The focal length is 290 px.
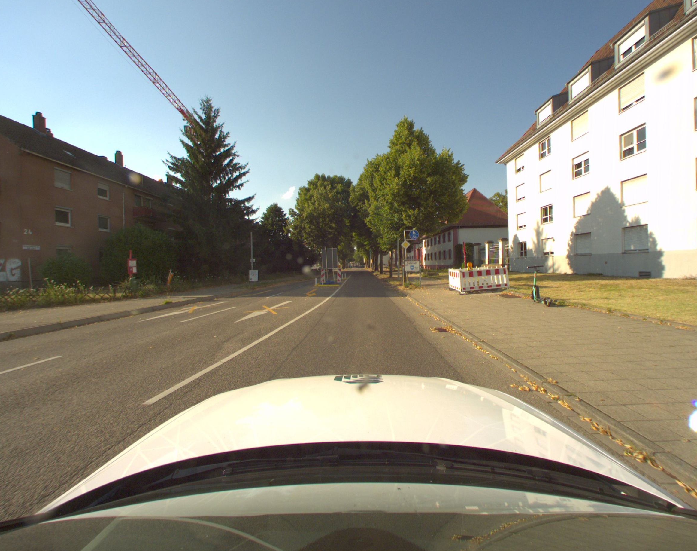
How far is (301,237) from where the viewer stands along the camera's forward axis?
43111 millimetres

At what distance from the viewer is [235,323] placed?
8.02 meters

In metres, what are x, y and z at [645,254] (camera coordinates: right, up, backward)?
(16.10, 1.12, -15.46)

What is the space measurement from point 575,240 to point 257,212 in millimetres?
28022

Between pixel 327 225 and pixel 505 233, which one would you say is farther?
pixel 505 233

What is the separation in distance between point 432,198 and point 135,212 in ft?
90.8

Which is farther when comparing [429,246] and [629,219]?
[429,246]

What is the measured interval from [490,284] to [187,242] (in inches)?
1074

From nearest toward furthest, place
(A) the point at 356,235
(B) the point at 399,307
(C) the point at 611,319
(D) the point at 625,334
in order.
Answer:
(D) the point at 625,334
(C) the point at 611,319
(B) the point at 399,307
(A) the point at 356,235

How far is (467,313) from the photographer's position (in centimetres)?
868

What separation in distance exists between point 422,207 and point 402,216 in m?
1.98

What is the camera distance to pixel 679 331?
5.50 m

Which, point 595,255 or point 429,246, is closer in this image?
point 595,255

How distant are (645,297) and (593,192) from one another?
13370 millimetres

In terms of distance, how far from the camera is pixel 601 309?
25.1ft

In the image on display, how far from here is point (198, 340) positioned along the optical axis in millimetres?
6233

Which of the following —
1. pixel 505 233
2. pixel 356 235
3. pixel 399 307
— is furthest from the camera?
pixel 356 235

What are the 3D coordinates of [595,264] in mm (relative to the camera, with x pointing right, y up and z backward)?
(16282, 698, -18870)

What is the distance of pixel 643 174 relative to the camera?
1540 centimetres

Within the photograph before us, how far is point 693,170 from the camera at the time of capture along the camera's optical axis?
511 inches

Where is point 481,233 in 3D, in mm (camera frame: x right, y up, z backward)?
(21452, 6708, -46386)

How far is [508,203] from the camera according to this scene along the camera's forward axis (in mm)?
29283

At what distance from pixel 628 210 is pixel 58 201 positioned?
123ft
